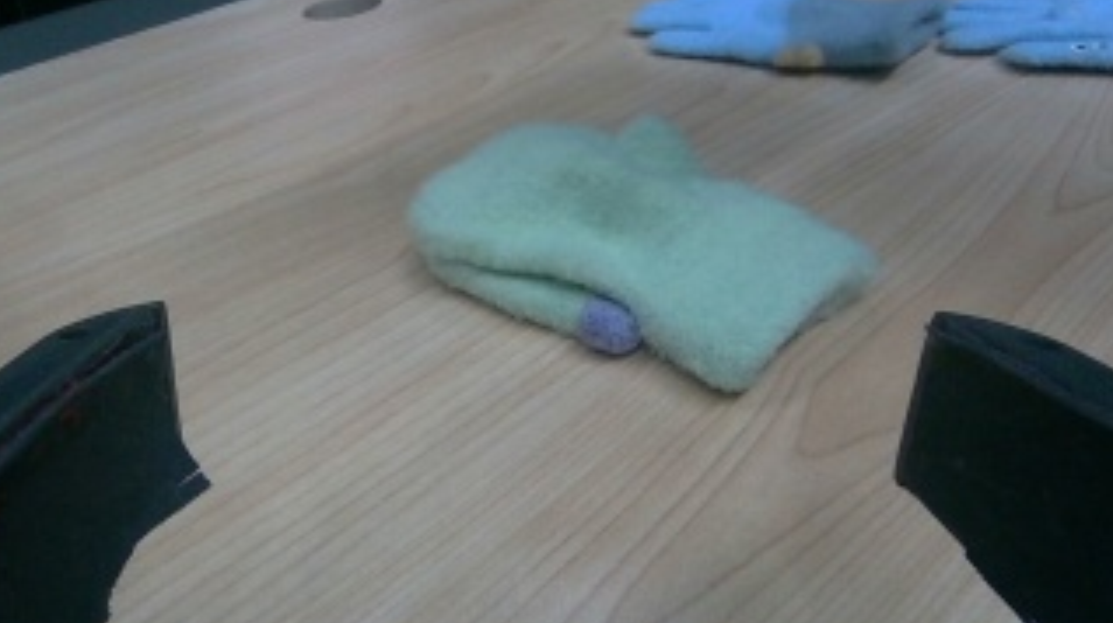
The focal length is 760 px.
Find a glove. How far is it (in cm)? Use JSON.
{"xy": [771, 22], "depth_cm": 32.4}
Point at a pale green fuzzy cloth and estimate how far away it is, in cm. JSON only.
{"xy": [579, 215], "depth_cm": 20.3}
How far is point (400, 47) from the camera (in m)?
0.388
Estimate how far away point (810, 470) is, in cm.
15.3
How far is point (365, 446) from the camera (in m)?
0.173
